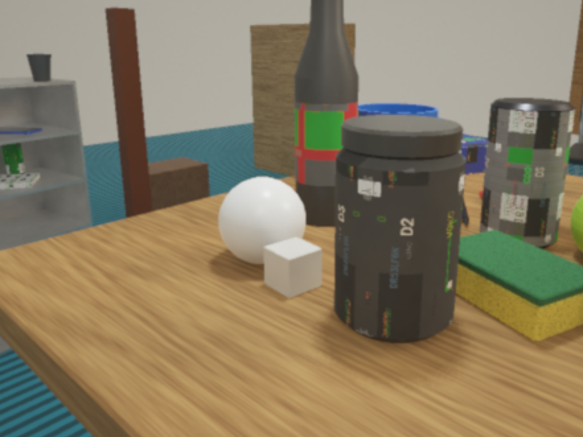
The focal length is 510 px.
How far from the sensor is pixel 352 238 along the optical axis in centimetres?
28.1

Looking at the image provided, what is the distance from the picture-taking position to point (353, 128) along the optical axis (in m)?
0.268

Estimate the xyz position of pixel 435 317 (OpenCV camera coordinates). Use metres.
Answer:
(0.082, 0.056, 0.286)

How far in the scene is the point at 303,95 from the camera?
44.5 cm

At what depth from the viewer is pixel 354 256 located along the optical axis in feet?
0.929

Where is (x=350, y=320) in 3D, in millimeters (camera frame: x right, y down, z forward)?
(35, 59, 298)

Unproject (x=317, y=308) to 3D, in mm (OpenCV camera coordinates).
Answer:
(18, 58, 334)

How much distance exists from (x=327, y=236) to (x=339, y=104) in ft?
0.387

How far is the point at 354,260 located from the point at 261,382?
0.080 m

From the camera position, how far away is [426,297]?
27.9 centimetres

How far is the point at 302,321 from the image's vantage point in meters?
0.320

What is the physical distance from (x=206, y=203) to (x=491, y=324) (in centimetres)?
33.2

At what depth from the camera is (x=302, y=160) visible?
1.531 ft

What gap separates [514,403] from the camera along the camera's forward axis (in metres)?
0.243

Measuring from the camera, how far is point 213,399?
255 mm

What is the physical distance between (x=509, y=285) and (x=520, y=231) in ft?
0.422
